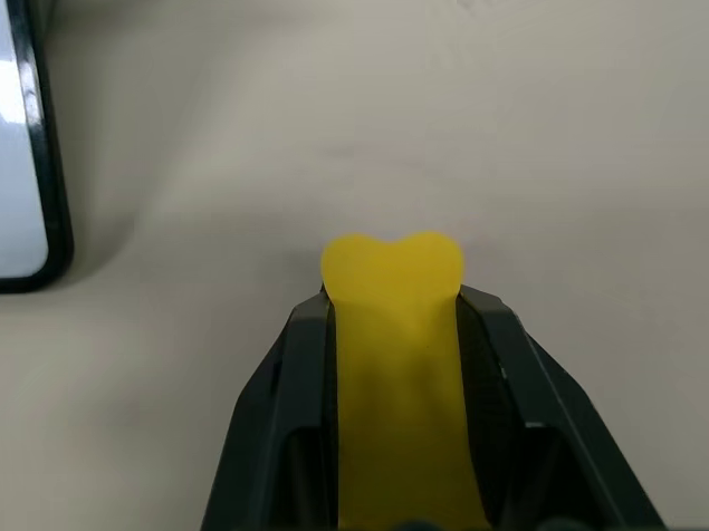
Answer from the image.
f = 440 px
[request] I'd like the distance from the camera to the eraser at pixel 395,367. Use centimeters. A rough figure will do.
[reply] The camera is 9 centimeters from the eraser at pixel 395,367.
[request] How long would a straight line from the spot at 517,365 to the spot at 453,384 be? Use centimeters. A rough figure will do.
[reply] Around 2 centimeters, point to point.
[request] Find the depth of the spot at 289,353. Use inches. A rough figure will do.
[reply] Close to 3 inches.
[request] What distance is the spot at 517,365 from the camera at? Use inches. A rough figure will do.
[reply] Looks like 3 inches.
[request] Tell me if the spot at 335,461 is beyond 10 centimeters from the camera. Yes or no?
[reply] No.
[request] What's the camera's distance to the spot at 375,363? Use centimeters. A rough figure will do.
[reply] Approximately 9 centimeters.
